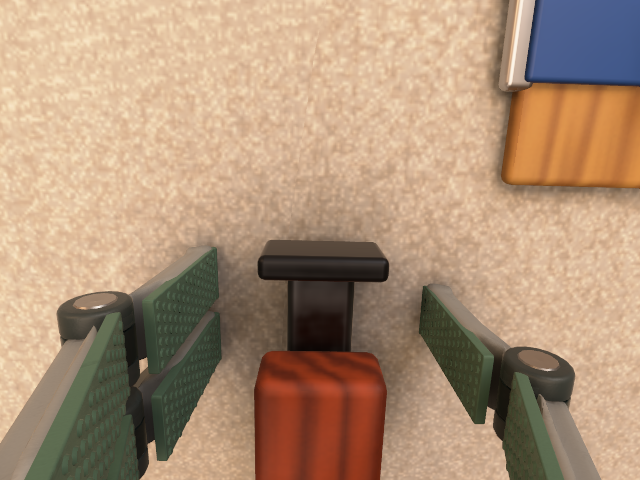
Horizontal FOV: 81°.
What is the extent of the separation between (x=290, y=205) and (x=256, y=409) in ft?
0.293

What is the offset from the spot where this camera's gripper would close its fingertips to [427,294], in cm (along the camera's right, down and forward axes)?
(5.1, -1.2, 0.8)

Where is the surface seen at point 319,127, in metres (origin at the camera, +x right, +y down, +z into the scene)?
(0.000, -0.051, 0.171)

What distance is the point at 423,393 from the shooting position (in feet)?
0.653

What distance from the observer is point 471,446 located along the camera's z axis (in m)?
0.207

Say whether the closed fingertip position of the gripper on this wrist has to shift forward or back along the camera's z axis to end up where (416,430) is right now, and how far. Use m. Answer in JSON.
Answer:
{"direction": "forward", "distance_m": 0.032}

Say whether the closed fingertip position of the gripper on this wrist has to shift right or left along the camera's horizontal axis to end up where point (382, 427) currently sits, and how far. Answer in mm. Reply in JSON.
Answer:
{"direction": "right", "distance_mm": 24}

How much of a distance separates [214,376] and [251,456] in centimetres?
5.4

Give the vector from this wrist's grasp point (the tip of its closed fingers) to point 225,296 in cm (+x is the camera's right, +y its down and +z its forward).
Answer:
(-4.7, -0.9, 1.8)

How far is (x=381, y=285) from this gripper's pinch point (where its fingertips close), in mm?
36

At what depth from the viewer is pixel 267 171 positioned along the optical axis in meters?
0.176

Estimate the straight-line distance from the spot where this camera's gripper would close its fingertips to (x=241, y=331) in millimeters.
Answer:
47

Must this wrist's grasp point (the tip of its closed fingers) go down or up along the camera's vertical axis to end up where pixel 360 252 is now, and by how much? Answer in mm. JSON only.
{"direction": "up", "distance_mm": 33}

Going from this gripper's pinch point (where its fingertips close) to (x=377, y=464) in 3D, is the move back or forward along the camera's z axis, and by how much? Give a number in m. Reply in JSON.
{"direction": "back", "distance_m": 0.027}

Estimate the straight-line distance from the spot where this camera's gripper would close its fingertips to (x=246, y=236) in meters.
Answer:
0.054

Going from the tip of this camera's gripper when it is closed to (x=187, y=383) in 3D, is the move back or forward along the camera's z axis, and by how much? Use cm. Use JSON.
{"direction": "back", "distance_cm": 2.3}

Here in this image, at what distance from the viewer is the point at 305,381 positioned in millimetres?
139

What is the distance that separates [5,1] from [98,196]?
0.086 metres

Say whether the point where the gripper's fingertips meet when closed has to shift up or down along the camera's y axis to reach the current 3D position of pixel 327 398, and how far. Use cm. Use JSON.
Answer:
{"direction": "down", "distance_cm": 2.0}

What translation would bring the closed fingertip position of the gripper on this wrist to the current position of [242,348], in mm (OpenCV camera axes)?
(-40, 19, 25)
